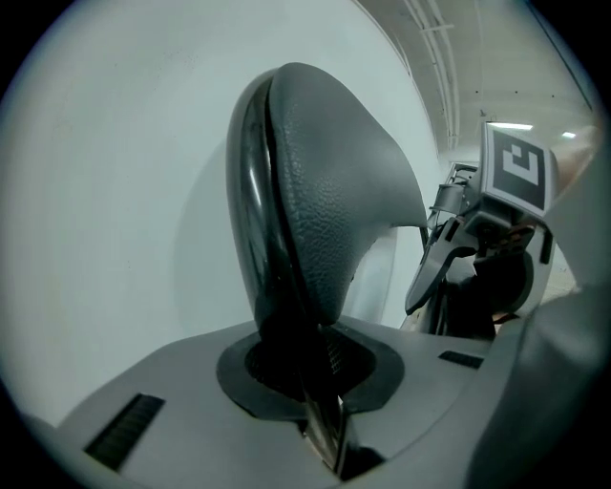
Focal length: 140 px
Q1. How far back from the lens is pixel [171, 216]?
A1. 0.115m

